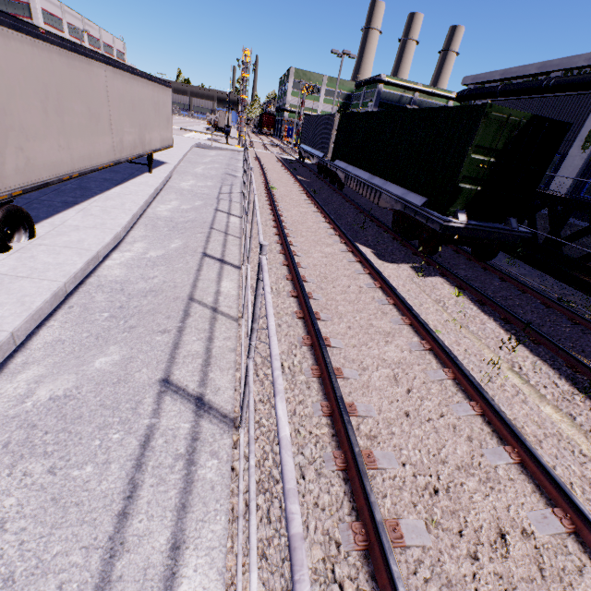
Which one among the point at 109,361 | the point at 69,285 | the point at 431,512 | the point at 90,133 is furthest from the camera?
the point at 90,133

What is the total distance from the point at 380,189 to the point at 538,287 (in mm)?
6152

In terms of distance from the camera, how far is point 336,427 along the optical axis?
3.30 metres

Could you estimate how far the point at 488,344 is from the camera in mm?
5676

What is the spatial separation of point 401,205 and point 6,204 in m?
10.2

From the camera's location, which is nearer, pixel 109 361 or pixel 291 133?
pixel 109 361

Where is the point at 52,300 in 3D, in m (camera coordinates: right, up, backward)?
(-3.82, -0.08, -4.64)

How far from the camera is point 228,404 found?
3586 mm

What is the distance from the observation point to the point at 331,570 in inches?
88.4

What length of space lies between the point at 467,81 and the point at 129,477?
41.8 m

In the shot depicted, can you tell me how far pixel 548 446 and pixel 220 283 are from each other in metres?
5.71

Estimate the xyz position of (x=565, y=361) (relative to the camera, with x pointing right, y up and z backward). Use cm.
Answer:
(487, -119, -532)

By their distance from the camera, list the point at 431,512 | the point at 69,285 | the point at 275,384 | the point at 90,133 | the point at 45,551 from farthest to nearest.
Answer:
the point at 90,133 → the point at 69,285 → the point at 431,512 → the point at 45,551 → the point at 275,384

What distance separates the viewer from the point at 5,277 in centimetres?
479

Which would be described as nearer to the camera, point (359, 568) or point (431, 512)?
point (359, 568)

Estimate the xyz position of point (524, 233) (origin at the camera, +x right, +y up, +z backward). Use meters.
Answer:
(6.42, 1.75, -8.30)

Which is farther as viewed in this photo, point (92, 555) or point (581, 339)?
point (581, 339)

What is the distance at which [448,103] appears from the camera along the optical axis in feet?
204

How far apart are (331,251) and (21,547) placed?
7.65 m

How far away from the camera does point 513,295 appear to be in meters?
7.88

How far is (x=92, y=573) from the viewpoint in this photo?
2.13 m

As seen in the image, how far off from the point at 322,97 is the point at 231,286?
3222 inches

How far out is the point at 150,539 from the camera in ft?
7.72
